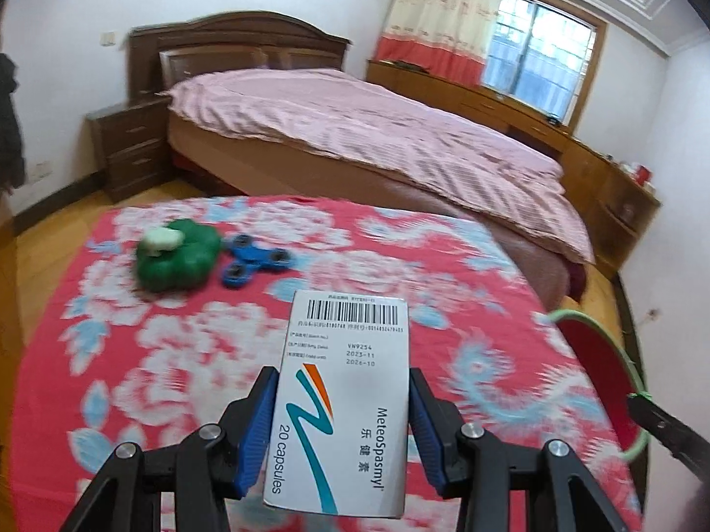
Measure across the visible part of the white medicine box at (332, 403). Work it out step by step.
Actual size ≈ 4.8 cm
Edges: (275, 398), (408, 410)
Apparent size = √((408 − 275)² + (410 − 398)²) = 134 px
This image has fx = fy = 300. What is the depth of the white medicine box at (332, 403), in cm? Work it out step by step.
Depth = focal length × actual size ÷ apparent size = 300 × 4.8 ÷ 134 = 10.7 cm
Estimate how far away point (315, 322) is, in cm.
11.9
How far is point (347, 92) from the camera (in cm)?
167.5
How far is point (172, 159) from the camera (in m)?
1.367
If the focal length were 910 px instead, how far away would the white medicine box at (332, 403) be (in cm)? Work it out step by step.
Depth = focal length × actual size ÷ apparent size = 910 × 4.8 ÷ 134 = 32.6 cm
